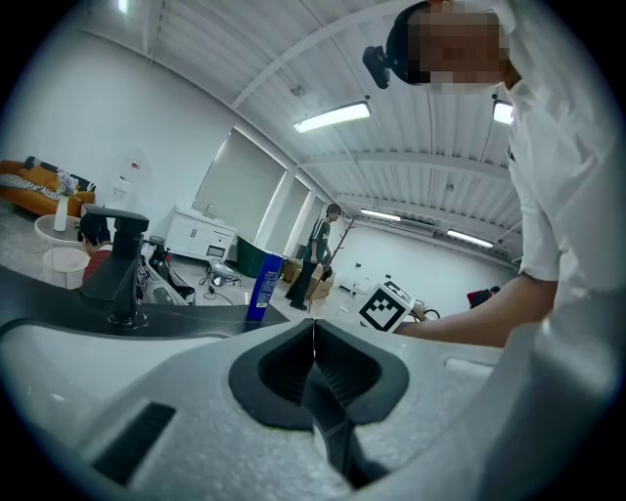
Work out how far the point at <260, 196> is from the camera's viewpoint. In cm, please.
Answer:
approximately 319.8 centimeters
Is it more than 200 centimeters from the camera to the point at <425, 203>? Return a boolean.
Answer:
true
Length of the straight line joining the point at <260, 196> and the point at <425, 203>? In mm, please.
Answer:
approximately 3874 millimeters
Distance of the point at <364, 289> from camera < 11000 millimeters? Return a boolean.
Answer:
true
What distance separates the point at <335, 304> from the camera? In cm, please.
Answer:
approximately 335.1 centimeters
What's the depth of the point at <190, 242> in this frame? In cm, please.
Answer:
approximately 188.2 centimeters
